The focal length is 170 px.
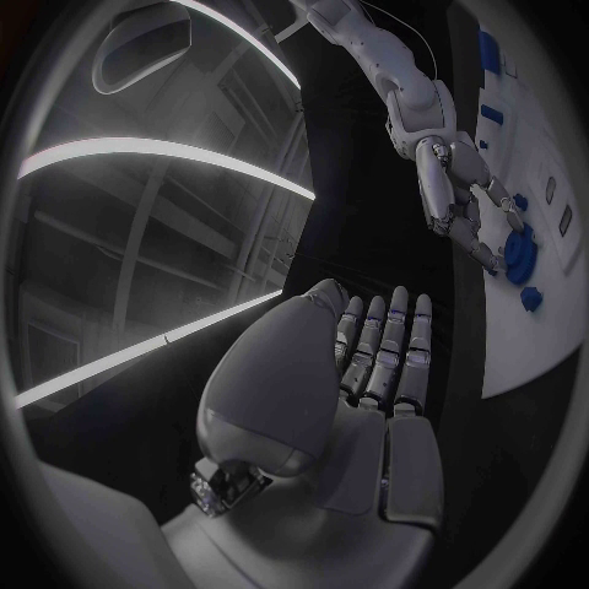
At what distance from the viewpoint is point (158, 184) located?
1357 millimetres

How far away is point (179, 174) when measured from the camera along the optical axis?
1632 millimetres

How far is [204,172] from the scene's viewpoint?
1.893 m
